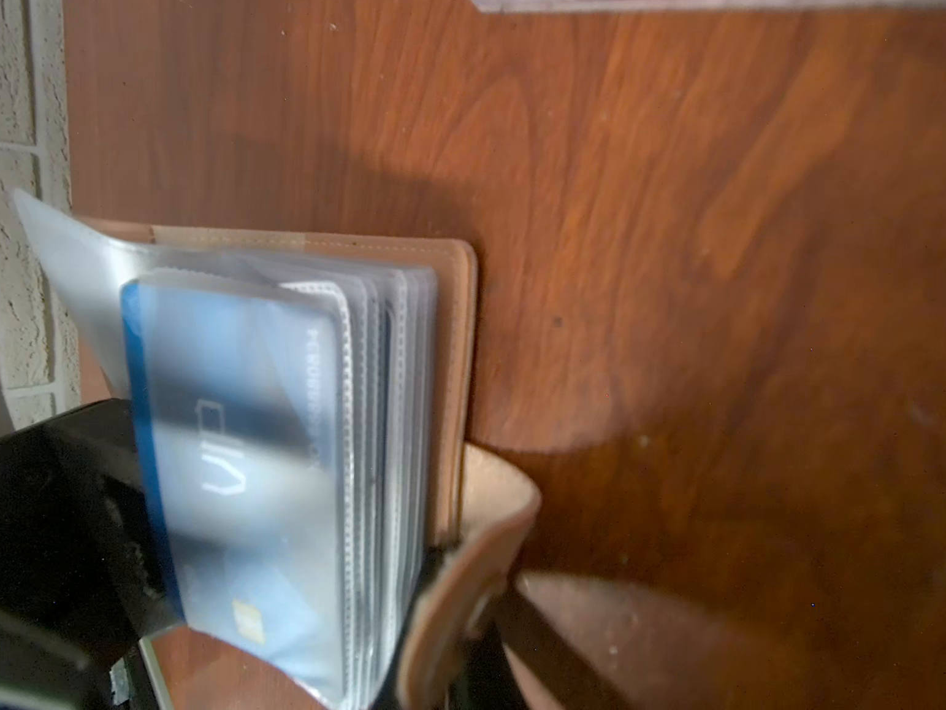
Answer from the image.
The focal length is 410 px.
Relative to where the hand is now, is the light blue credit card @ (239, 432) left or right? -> Left.
